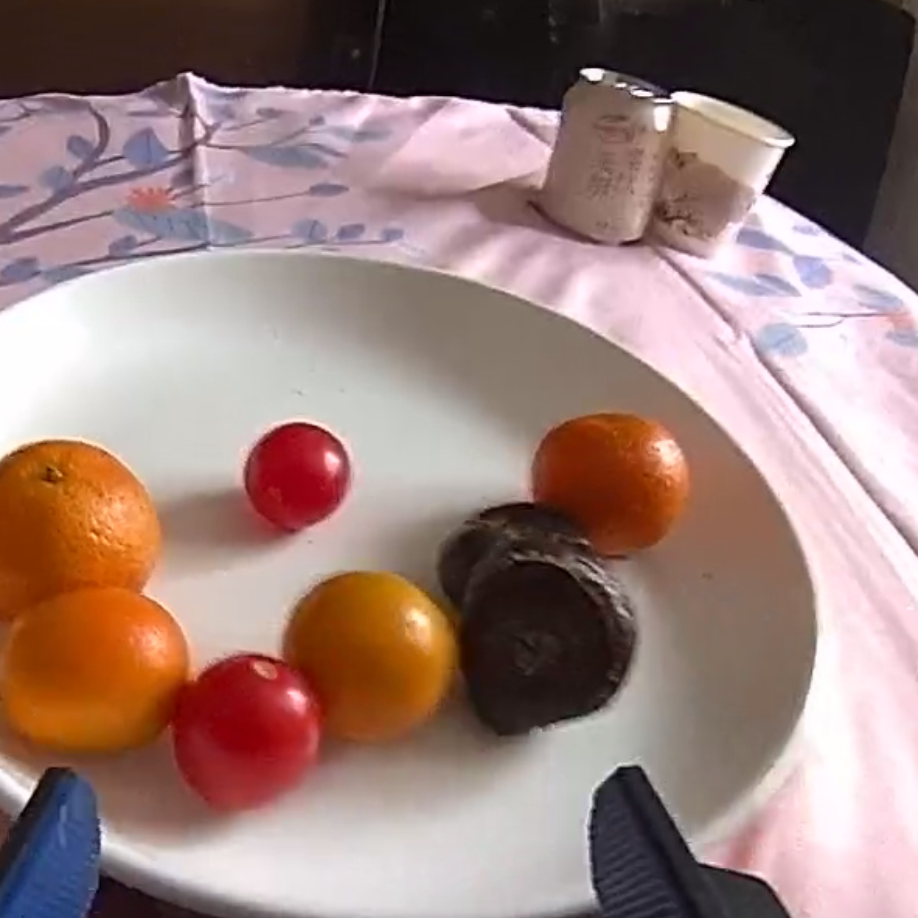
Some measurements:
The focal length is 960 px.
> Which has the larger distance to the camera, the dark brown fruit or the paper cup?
the paper cup
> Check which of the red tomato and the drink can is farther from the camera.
the drink can
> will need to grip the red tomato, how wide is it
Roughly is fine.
~3 cm
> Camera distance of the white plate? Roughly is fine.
~20 cm
